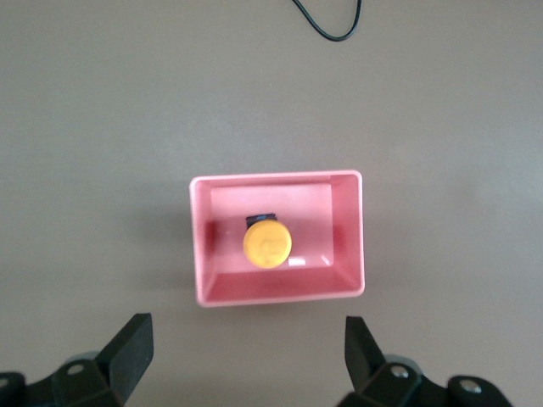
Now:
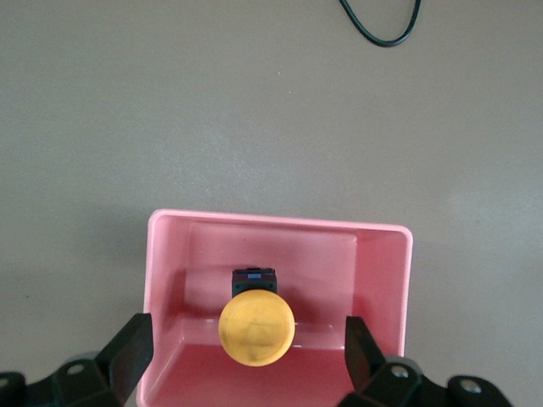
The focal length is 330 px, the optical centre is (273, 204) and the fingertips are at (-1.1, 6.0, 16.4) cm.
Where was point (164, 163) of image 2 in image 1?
[186, 147]
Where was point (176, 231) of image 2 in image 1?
[205, 193]
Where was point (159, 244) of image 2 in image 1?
[198, 201]
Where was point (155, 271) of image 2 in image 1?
[199, 218]
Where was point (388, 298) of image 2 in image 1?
[352, 224]
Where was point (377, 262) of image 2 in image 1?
[344, 199]
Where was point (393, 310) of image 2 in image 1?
[355, 232]
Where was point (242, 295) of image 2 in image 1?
[255, 225]
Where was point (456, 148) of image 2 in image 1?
[397, 112]
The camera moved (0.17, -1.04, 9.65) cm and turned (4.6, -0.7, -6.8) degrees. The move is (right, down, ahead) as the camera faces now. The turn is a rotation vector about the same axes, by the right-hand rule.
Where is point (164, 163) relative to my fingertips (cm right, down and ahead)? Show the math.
In image 1: (186, 147)
Lens distortion: small
Corrected for the turn = (186, 147) rotated by (-4.6, 0.7, 6.8) degrees = (197, 165)
Parallax in x = 197 - 164 = 33 px
Pixels from centre = 197 - 273 = -76 px
Depth = (focal length * move right - pixels from centre * move ahead) / parallax = (330 * 0.17 - (-76) * 9.65) / 33 = (56.1 - (-733.4)) / 33 = 789.5 / 33 = 23.9 cm
Right of the camera = (x - centre x) * depth / focal length = (164 - 273) * 23.9 / 330 = -7.9 cm
Down from the camera = (y - centre y) * depth / focal length = (163 - 204) * 23.9 / 330 = -3.0 cm
From the fingertips = (right, down, depth) - fingertips = (-7.9, -3.0, 23.9) - (-1.1, 6.0, 16.4) = (-6.8, -9.0, 7.5) cm
Between the fingers? no
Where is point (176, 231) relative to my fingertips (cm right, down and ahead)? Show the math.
In image 1: (205, 193)
Lens distortion: small
Corrected for the turn = (205, 193) rotated by (-4.6, 0.7, 6.8) degrees = (209, 212)
Parallax in x = 209 - 176 = 33 px
Pixels from centre = 209 - 273 = -64 px
Depth = (focal length * move right - pixels from centre * move ahead) / parallax = (330 * 0.17 - (-64) * 9.65) / 33 = (56.1 - (-617.6)) / 33 = 673.7 / 33 = 20.4 cm
Right of the camera = (x - centre x) * depth / focal length = (176 - 273) * 20.4 / 330 = -6.0 cm
Down from the camera = (y - centre y) * depth / focal length = (231 - 204) * 20.4 / 330 = 1.7 cm
From the fingertips = (right, down, depth) - fingertips = (-6.0, 1.7, 20.4) - (-1.1, 6.0, 16.4) = (-4.9, -4.3, 4.0) cm
Between the fingers? no
